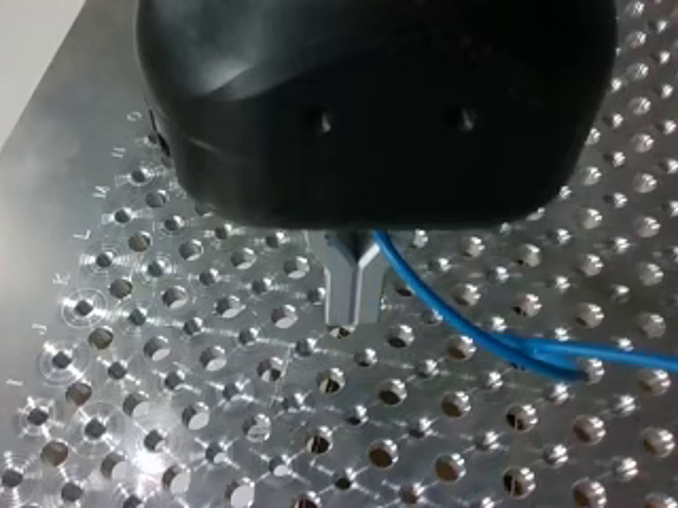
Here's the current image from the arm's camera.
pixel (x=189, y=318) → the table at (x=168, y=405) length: 3.1 cm
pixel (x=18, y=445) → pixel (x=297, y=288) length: 10.5 cm
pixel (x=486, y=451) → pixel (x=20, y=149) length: 21.5 cm
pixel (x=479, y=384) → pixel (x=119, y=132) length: 17.5 cm
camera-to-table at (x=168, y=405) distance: 20.7 cm
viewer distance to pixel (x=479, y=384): 21.3 cm
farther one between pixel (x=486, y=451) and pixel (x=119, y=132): pixel (x=119, y=132)
